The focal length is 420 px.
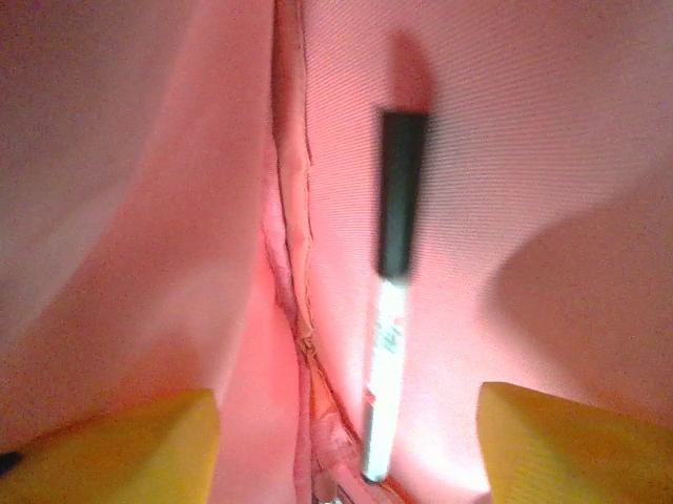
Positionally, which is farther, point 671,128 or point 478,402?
point 478,402

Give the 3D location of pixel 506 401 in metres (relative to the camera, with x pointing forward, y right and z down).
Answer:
(0.079, 0.033, 0.028)

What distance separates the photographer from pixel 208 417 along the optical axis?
0.089 m

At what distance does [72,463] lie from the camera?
64 mm

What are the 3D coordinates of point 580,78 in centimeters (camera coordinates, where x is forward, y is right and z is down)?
(6.4, 3.8, -2.8)

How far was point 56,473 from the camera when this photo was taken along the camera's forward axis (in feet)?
0.199

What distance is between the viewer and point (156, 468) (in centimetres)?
6.6

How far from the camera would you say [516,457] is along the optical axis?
0.074 meters

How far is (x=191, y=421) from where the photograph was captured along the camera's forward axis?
0.262 feet

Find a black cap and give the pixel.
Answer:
(402, 200)

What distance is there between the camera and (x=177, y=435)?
74 millimetres

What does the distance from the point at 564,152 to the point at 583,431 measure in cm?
4.7

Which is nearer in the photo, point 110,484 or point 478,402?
point 110,484

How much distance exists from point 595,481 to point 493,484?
0.118 feet

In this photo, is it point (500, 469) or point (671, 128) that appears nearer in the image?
point (671, 128)

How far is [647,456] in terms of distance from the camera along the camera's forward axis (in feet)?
0.199

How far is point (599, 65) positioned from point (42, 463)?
0.104 m
